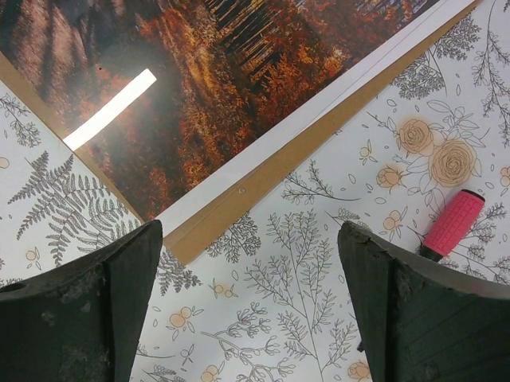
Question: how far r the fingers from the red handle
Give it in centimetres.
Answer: 18.7

